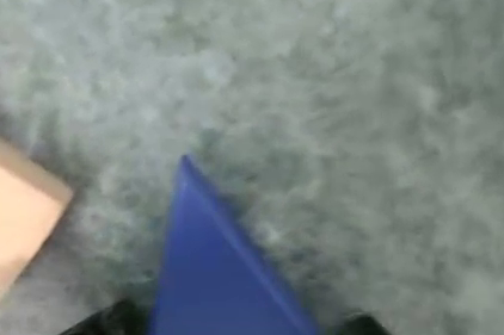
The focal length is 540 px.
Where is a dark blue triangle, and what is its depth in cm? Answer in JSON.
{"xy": [210, 291], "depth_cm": 10.2}
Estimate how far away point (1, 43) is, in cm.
8.7
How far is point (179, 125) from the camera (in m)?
0.093
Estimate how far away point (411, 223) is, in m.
0.100
